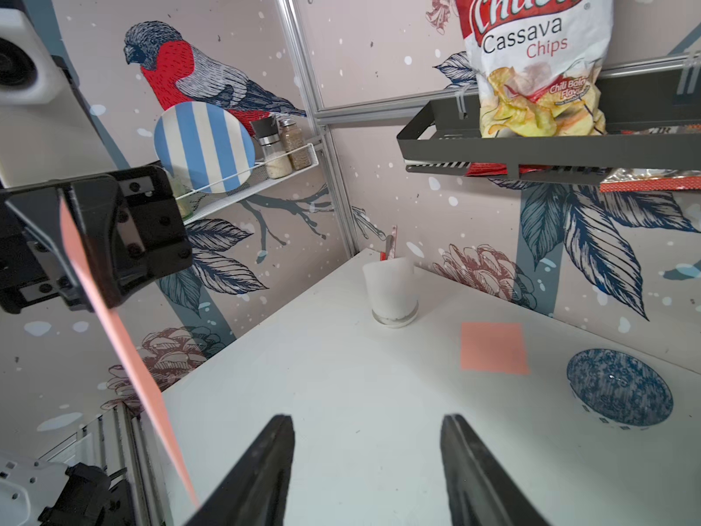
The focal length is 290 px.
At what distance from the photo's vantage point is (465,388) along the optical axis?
525 mm

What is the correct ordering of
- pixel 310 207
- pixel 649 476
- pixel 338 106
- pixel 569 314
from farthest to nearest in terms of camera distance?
pixel 310 207 > pixel 338 106 > pixel 569 314 > pixel 649 476

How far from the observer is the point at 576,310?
574 mm

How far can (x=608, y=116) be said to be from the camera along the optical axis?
0.362m

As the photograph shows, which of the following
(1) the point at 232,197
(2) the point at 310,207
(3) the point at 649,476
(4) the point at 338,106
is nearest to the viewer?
(3) the point at 649,476

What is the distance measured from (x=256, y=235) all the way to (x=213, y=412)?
421mm

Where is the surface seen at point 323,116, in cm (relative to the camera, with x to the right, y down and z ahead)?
(-7.0, -37.7, 81.7)

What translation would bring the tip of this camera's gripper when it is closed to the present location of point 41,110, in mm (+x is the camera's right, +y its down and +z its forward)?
(-169, -125, 69)

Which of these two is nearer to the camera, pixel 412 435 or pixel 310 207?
pixel 412 435

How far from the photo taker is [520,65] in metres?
0.354

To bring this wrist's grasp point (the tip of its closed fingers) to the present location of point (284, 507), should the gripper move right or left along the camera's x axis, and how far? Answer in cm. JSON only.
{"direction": "left", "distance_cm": 2.6}

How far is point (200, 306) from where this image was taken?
79.2cm

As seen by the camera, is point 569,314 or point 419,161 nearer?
point 419,161

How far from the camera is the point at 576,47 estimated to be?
32.4 cm

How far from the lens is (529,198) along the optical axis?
554 millimetres

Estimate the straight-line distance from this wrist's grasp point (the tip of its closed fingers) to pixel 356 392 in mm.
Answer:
515

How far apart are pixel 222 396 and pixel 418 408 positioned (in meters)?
0.422

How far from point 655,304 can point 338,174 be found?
78.7cm

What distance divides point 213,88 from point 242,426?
0.688 m

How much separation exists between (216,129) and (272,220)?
0.255 meters

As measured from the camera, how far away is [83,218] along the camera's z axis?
15.5cm

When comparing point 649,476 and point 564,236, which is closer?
point 649,476

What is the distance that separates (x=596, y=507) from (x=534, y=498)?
2.75 inches

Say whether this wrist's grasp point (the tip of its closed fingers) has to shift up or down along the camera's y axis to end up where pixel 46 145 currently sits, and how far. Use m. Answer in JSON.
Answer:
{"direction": "up", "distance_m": 0.111}

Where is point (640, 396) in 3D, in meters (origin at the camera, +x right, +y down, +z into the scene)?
(0.431, 0.185, 0.417)

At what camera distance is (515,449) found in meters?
0.429

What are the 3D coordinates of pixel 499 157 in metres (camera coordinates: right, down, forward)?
(0.198, -0.131, 0.381)
